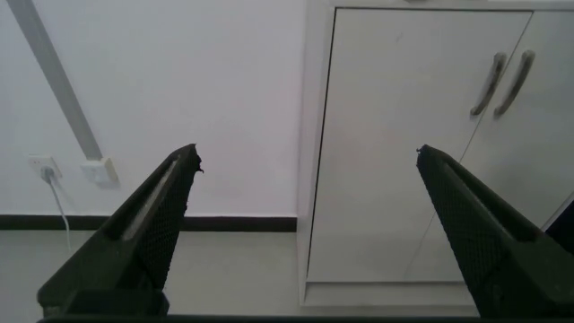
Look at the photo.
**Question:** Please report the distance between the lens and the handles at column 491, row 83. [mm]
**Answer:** ~329 mm

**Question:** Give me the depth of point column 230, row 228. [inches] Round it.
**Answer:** ~31 in

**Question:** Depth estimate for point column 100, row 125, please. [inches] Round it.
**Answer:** ~24 in

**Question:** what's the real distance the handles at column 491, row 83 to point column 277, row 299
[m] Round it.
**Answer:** ~0.59 m

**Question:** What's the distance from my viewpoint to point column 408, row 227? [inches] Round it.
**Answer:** ~19 in

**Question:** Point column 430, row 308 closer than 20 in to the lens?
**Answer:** no

